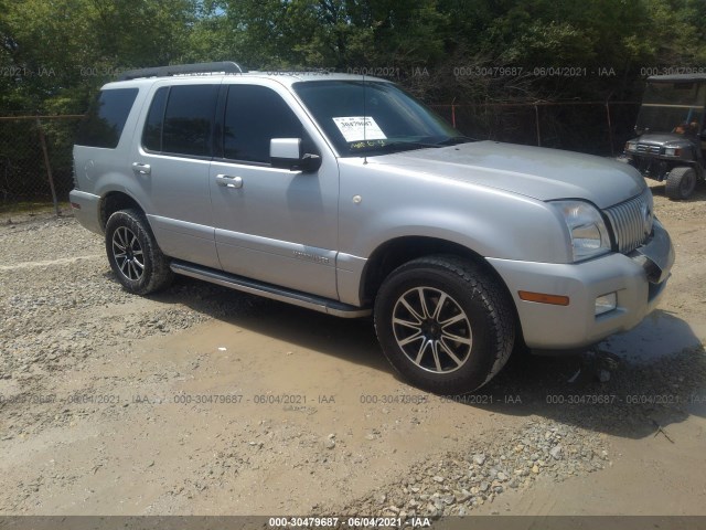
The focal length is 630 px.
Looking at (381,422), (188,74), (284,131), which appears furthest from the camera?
(188,74)

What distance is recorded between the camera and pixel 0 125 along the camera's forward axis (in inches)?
477

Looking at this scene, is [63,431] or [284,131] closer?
[63,431]

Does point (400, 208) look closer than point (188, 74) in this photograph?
Yes

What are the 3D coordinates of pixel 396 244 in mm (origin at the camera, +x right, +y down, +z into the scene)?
(277, -130, 4023)

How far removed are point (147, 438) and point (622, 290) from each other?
282 centimetres

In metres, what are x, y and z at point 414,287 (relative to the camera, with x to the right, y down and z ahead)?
(0.37, 0.14, 3.87)

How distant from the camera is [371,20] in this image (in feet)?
45.9

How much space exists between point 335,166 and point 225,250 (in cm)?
129

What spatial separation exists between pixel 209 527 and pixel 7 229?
8.92 metres

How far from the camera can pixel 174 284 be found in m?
6.30

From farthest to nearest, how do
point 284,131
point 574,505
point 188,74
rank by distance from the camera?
point 188,74, point 284,131, point 574,505

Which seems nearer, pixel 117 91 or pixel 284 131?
pixel 284 131

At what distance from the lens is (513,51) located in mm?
15555

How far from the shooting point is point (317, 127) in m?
4.31

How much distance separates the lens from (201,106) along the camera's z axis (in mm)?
5125

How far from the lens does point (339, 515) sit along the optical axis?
2.95m

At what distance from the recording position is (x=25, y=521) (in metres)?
3.03

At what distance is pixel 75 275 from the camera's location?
684cm

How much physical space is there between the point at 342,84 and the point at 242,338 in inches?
83.7

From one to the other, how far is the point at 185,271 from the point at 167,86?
160cm

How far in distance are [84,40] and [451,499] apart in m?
13.1

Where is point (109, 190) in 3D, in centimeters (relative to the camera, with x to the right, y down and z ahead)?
(-226, -69, 588)
